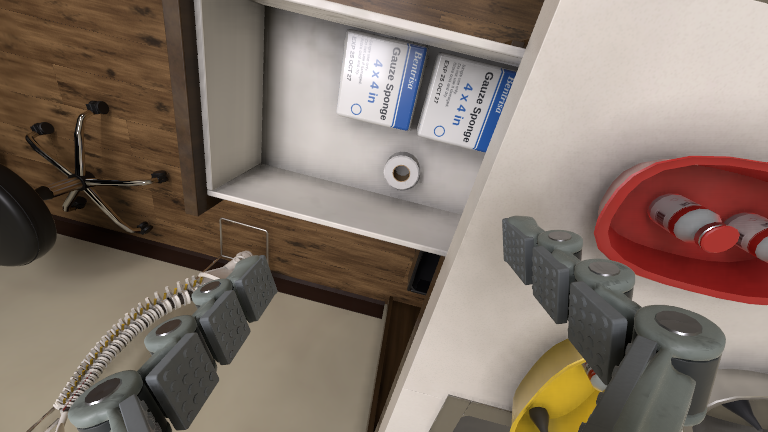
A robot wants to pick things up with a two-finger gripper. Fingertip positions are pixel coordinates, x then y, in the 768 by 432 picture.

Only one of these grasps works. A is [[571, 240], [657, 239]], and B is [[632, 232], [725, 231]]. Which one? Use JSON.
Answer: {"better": "B", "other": "finger_hits_object"}

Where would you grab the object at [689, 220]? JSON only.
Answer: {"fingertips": [[655, 241], [713, 192]]}

